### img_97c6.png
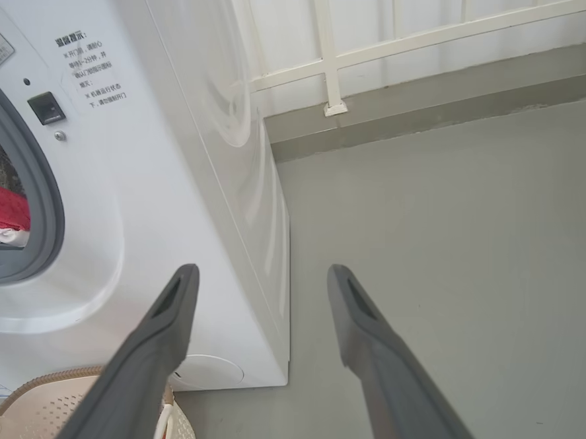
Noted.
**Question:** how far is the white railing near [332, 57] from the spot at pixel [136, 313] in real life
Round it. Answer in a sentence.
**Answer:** The white railing near [332, 57] lies at a distance from the spot at pixel [136, 313] of about 100 cm.

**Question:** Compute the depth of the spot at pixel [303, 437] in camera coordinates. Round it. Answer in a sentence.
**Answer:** The distance between the camera and the spot at pixel [303, 437] comes out to 42 cm.

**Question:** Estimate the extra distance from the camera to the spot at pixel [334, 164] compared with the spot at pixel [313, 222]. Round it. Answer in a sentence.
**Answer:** Depth-wise, the spot at pixel [334, 164] exceeds the spot at pixel [313, 222] by 21 cm.

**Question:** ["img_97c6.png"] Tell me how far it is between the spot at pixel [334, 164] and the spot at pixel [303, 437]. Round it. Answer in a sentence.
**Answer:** A straight line from the spot at pixel [334, 164] to the spot at pixel [303, 437] would be 78 cm long.

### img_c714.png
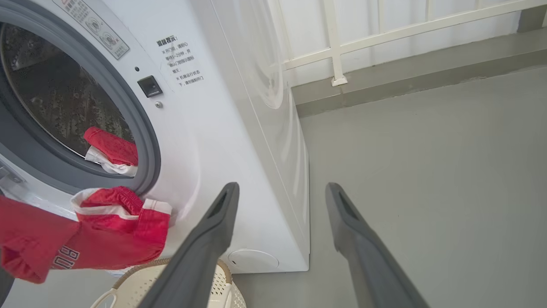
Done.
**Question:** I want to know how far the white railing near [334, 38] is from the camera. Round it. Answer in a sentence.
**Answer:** Seen from the camera, the white railing near [334, 38] lies at a depth of 103 cm.

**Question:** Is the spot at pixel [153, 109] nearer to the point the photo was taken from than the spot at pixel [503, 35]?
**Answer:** Yes

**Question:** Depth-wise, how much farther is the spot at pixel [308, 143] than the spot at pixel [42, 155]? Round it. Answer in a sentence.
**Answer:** Along the optical axis, the spot at pixel [308, 143] lies beyond the spot at pixel [42, 155] by 51 cm.

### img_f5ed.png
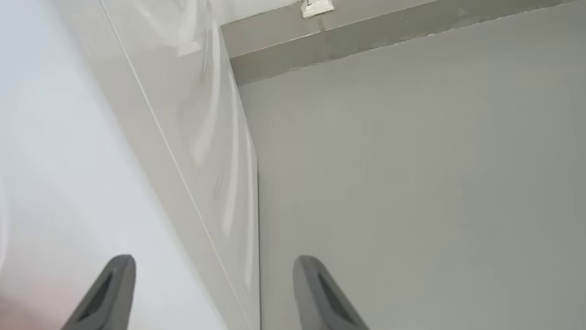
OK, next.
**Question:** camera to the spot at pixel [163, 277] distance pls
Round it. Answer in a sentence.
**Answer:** The spot at pixel [163, 277] appears at a camera distance of 28 cm.

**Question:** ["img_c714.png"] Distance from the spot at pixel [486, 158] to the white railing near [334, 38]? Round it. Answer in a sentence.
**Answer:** As the crow flies, the white railing near [334, 38] to the spot at pixel [486, 158] is 77 cm.

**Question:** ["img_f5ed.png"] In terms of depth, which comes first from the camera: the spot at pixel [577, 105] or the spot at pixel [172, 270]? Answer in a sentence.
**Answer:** Depth-wise, of the spot at pixel [577, 105] and the spot at pixel [172, 270], the nearer is the spot at pixel [172, 270].

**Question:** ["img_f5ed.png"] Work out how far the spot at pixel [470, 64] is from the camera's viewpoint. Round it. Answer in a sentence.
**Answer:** Seen from the camera, the spot at pixel [470, 64] lies at a depth of 89 cm.

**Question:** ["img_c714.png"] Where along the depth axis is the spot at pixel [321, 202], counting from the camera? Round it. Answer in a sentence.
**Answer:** In camera coordinates, the spot at pixel [321, 202] has a depth of 63 cm.

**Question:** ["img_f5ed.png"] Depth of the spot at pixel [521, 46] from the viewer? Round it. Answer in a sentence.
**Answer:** The photo places the spot at pixel [521, 46] at a depth of 89 cm.

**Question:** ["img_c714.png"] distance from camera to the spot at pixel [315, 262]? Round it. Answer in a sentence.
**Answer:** From where the picture was taken, the spot at pixel [315, 262] is about 49 cm away.

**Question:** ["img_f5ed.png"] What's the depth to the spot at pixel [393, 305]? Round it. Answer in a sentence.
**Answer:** The spot at pixel [393, 305] is at a depth of 49 cm.

